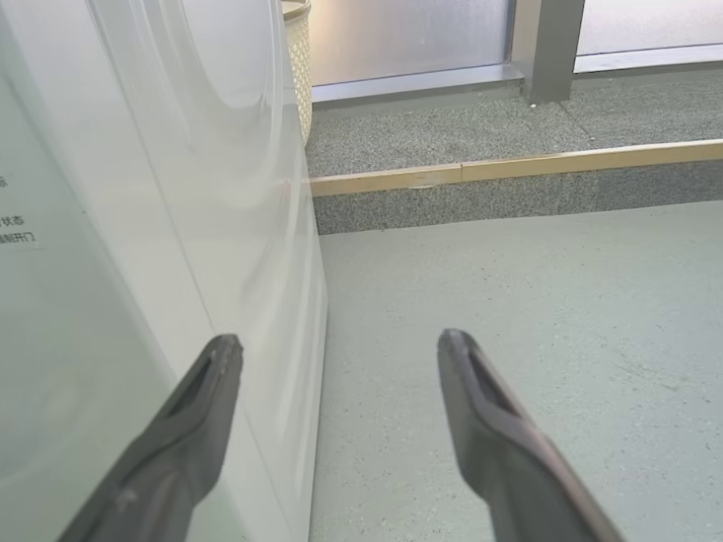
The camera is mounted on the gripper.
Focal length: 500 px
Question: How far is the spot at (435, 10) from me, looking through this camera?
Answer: Roughly 104.8 centimetres.

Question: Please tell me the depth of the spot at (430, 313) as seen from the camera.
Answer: Roughly 76.6 centimetres from the viewpoint.

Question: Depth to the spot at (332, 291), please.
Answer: I'd say 81.9 centimetres.

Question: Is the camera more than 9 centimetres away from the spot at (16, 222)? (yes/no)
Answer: Yes.

